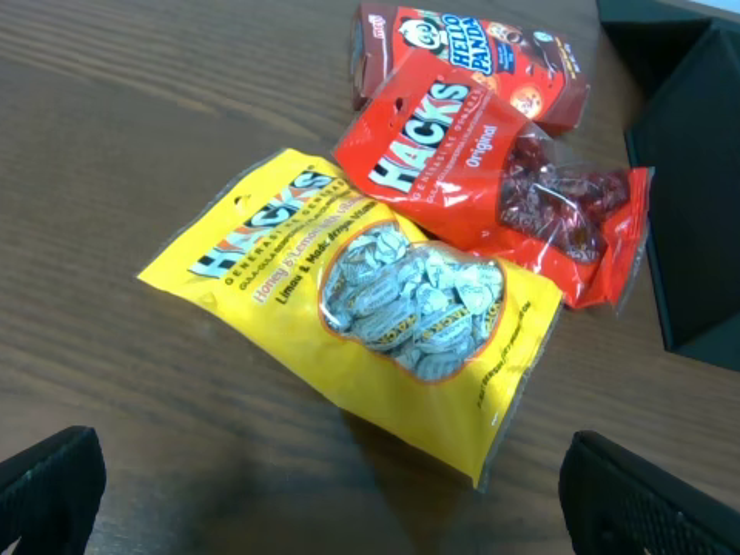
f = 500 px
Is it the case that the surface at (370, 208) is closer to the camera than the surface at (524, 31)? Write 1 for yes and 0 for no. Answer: 1
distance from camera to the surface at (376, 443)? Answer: Roughly 7.9 inches.
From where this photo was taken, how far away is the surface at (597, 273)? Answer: Roughly 9.8 inches.
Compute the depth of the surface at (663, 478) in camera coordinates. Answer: 3.0 inches or so.
